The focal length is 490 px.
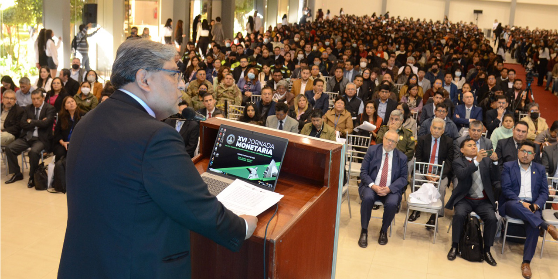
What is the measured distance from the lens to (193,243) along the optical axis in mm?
2447

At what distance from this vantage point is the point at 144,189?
4.87 ft

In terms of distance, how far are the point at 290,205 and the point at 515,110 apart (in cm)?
742

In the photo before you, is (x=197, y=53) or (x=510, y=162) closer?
(x=510, y=162)

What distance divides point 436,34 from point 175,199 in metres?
25.0

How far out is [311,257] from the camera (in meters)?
2.23

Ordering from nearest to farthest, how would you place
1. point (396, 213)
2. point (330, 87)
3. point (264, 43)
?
1. point (396, 213)
2. point (330, 87)
3. point (264, 43)

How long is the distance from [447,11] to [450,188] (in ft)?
104

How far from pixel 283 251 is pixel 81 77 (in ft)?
31.0

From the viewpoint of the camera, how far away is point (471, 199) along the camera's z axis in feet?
16.4

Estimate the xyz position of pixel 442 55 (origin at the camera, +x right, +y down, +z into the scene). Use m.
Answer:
(5.17, -2.66, 15.47)

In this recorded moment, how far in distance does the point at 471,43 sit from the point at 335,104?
1382 cm

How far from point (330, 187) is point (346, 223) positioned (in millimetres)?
3251

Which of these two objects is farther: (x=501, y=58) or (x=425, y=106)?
(x=501, y=58)

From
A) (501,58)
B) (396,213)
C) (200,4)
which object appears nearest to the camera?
(396,213)

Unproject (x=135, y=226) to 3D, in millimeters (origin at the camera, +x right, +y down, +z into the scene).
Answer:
(-442, 266, 1503)

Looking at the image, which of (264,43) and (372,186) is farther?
(264,43)

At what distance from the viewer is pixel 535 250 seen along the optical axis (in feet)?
15.2

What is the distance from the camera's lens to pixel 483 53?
16.0m

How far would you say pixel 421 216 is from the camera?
5.75 meters

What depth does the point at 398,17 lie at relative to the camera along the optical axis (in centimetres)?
3344

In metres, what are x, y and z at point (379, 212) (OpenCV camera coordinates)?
(1.20, 0.88, 5.85)

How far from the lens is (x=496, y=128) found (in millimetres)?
6738
